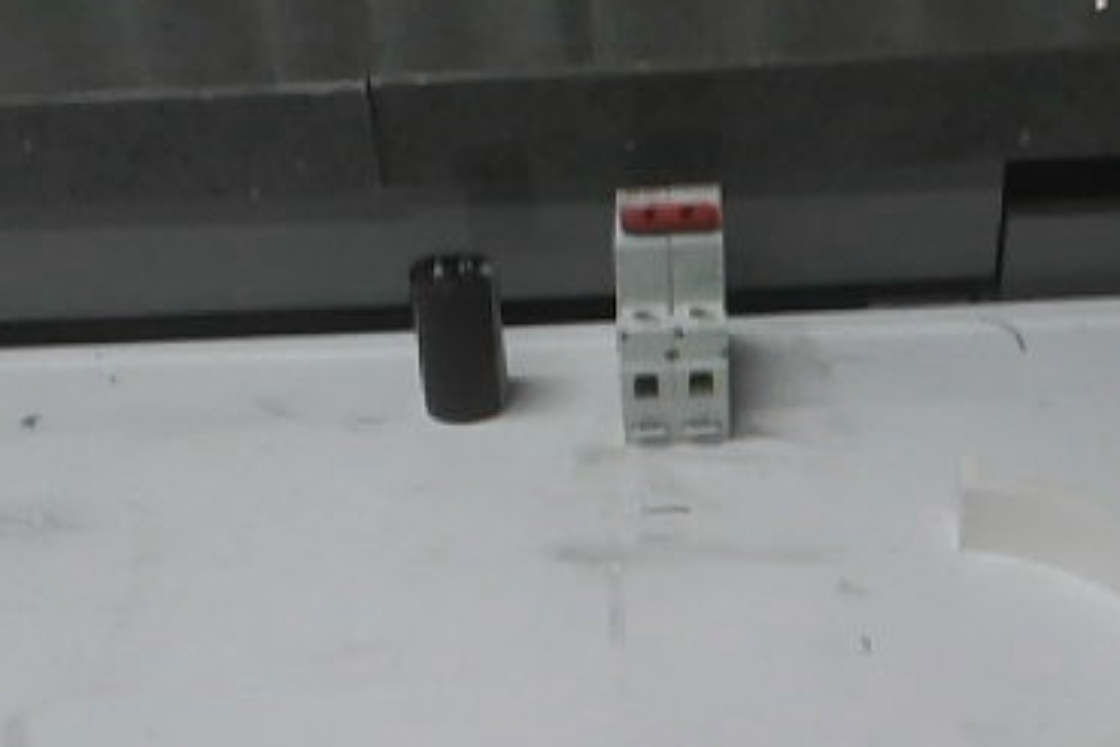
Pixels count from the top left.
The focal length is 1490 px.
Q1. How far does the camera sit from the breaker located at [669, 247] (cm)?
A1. About 47.2 cm from the camera.

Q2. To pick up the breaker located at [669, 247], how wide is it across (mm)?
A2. It measures about 34 mm.

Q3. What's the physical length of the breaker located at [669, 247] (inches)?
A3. Somewhere around 3.2 in.

